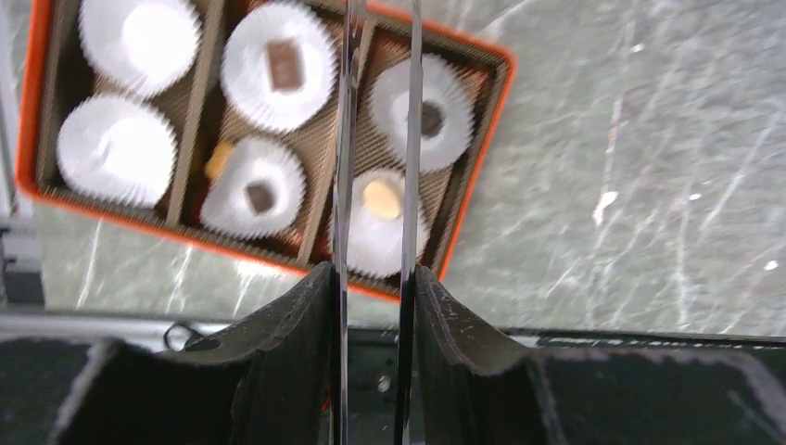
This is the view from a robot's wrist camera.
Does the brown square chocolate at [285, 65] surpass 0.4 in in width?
Yes

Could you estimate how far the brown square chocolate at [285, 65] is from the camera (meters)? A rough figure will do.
0.31 m

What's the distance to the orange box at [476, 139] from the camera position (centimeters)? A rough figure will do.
30 cm

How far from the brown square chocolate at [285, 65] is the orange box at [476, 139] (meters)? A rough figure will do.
0.16 m

